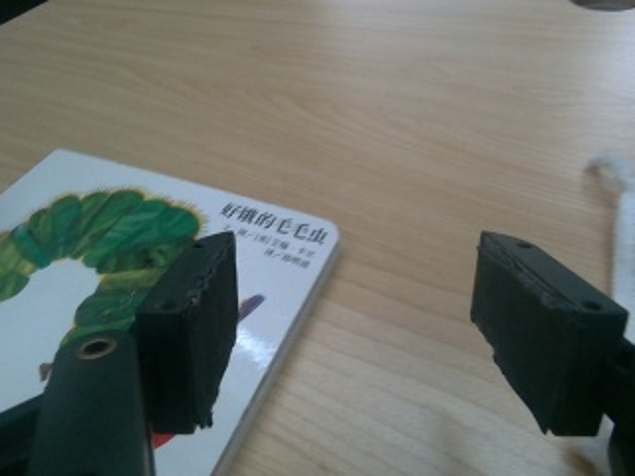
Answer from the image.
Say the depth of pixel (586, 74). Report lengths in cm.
Approximately 25 cm.

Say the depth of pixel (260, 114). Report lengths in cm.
Approximately 27 cm.

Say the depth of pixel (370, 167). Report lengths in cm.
Approximately 22 cm.

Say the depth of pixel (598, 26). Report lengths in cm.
Approximately 28 cm.

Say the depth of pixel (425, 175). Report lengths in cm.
Approximately 21 cm.

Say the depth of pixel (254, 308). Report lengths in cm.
Approximately 16 cm.

